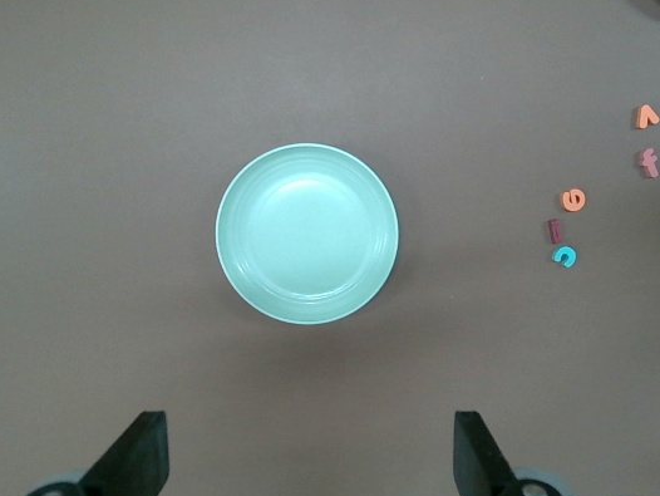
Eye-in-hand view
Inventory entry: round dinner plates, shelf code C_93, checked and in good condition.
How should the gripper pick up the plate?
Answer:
Grip it gently by the rim and keep it level as you lift.
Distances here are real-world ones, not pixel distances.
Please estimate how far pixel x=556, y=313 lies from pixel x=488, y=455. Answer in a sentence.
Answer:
The 3D distance between pixel x=556, y=313 and pixel x=488, y=455 comes to 50.4 centimeters.
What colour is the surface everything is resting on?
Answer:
Greyish brown
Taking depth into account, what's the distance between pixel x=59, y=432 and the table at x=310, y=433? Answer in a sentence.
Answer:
Pixel x=59, y=432 and the table at x=310, y=433 are 30.0 centimeters apart.
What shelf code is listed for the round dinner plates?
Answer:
The listed shelf code is C_93.
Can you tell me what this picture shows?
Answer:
A pale turquoise plate sits on a plain surface with a few small colourful letter-shaped pieces to its right and two dark gripper fingers at the bottom edge.
